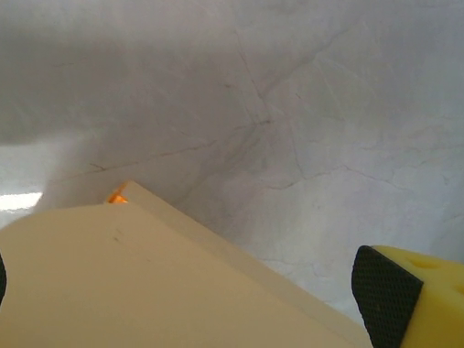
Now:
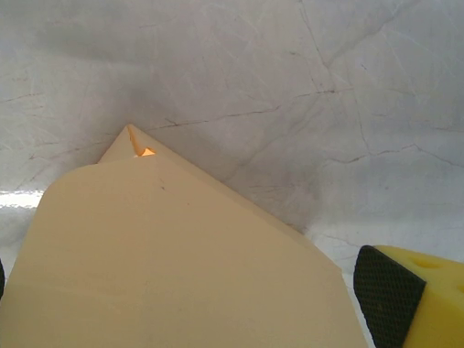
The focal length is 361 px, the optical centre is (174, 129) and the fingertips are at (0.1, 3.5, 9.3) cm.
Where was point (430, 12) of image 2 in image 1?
[359, 40]
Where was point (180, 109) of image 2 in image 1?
[107, 152]
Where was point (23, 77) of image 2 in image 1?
out of view
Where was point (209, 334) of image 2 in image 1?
out of view
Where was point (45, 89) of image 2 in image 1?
out of view
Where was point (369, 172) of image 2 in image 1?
[303, 195]
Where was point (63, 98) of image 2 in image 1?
out of view
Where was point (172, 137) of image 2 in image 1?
[100, 182]
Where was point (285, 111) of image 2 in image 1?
[221, 145]
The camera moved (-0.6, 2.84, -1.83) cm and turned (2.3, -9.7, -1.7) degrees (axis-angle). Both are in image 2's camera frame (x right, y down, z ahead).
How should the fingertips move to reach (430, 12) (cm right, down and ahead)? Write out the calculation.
In image 1: (359, 40)
Lens distortion: small
Corrected for the turn = (359, 40) rotated by (-2.3, 9.7, 1.7) degrees = (445, 53)
Parallax in y = 53 - 12 = 41 px
Pixels from centre = 53 - 129 = -76 px
Depth = (focal length · move down - pixels from centre · move ahead) / parallax = (361 · 2.84 - (-76) · (-1.83)) / 41 = (1025.24 - 139.08) / 41 = 886.16 / 41 = 21.6 cm
Right of the camera ≈ 15.6 cm
Down from the camera ≈ -7.1 cm
From the fingertips = (right, down, depth) - fingertips = (15.6, -7.1, 21.6) - (0.1, 3.5, 9.3) = (15.5, -10.6, 12.3) cm
Would closing now pinch that exact spot? no
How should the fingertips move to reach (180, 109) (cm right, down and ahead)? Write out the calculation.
In image 1: (107, 152)
Lens distortion: small
Corrected for the turn = (107, 152) rotated by (-2.3, 9.7, 1.7) degrees = (168, 165)
Parallax in y = 165 - 109 = 56 px
Pixels from centre = 165 - 129 = 36 px
Depth = (focal length · move down - pixels from centre · move ahead) / parallax = (361 · 2.84 - 36 · (-1.83)) / 56 = (1025.24 - (-65.88)) / 56 = 1091.12 / 56 = 19.5 cm
Right of the camera = (x - centre x) · depth / focal length = (180 - 174) · 19.5 / 361 = 0.3 cm
Down from the camera = (y - centre y) · depth / focal length = (109 - 129) · 19.5 / 361 = -1.1 cm
From the fingertips = (right, down, depth) - fingertips = (0.3, -1.1, 19.5) - (0.1, 3.5, 9.3) = (0.2, -4.6, 10.2) cm
Would closing now pinch that exact spot? no
